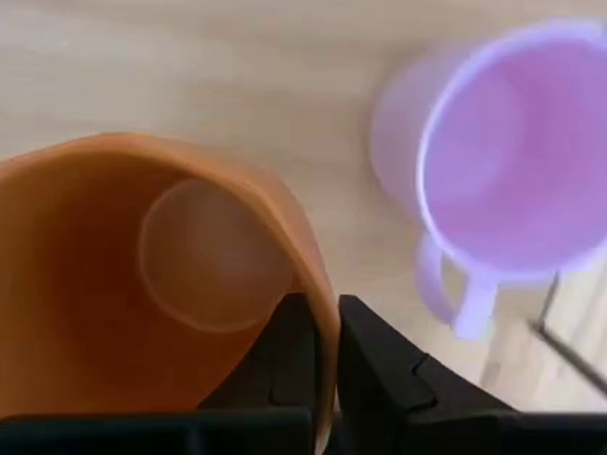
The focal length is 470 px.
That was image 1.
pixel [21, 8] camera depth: 21.1 cm
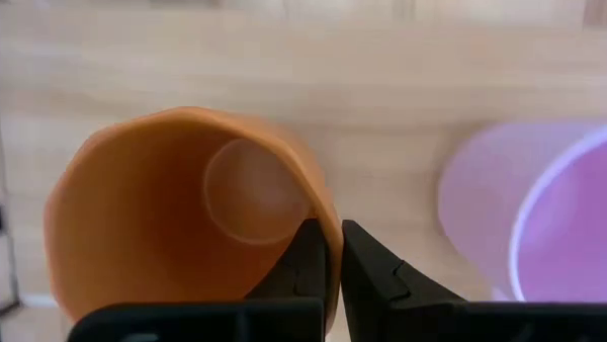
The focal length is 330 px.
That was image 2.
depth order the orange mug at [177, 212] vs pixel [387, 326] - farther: the orange mug at [177, 212]
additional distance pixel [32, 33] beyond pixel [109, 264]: 8.4 cm
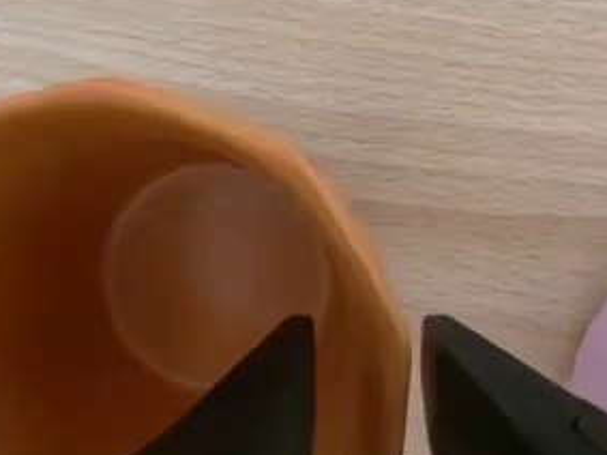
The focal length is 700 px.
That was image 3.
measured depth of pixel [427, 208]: 18.8 cm
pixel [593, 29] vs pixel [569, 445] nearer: pixel [569, 445]
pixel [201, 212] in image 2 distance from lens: 16.0 cm
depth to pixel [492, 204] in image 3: 18.7 cm
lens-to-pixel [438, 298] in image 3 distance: 19.1 cm
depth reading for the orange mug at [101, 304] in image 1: 14.3 cm
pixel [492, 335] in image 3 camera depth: 19.1 cm
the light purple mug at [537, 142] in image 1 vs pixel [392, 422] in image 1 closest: pixel [392, 422] in image 1
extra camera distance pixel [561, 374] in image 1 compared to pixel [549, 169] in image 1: 14.0 cm
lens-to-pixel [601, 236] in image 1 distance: 17.5 cm
